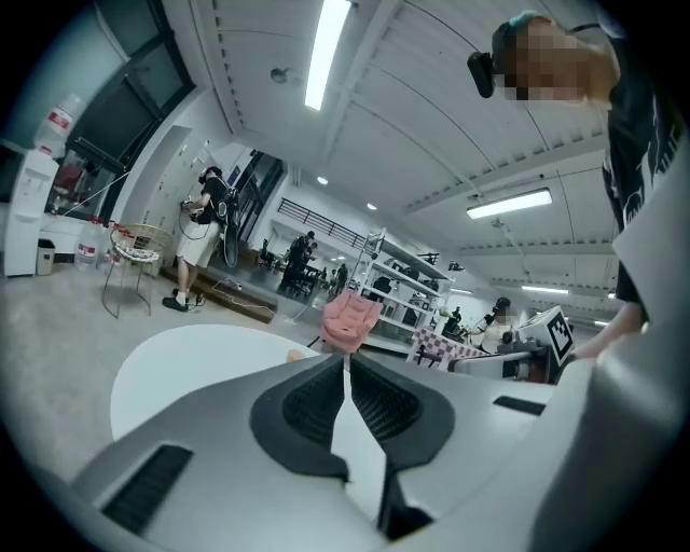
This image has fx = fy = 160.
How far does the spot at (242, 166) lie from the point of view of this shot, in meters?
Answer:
3.12 meters
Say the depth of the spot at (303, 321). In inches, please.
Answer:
107 inches
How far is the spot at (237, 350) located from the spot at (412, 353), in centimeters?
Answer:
208 centimeters
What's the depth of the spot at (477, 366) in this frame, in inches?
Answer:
5 inches
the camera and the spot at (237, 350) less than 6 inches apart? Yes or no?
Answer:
No
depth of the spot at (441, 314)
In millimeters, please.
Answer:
1889 millimeters
